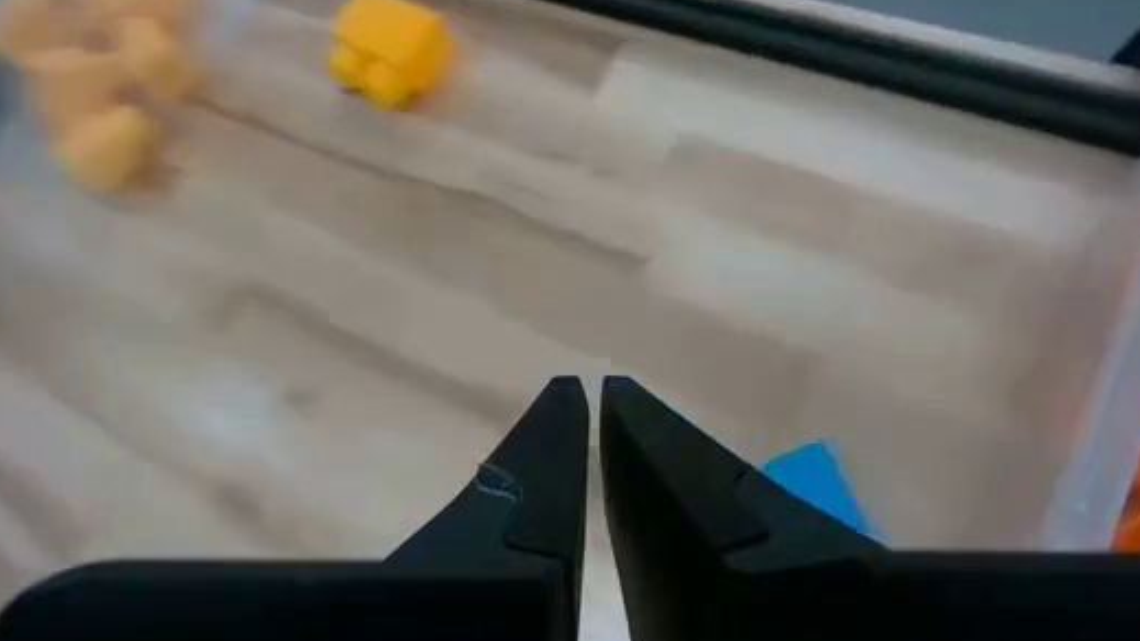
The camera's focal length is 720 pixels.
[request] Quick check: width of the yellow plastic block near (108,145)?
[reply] 6.3 cm
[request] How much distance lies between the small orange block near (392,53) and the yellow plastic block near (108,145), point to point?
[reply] 21.0 cm
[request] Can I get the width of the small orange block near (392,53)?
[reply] 7.5 cm
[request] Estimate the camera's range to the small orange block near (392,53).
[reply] 42.6 cm
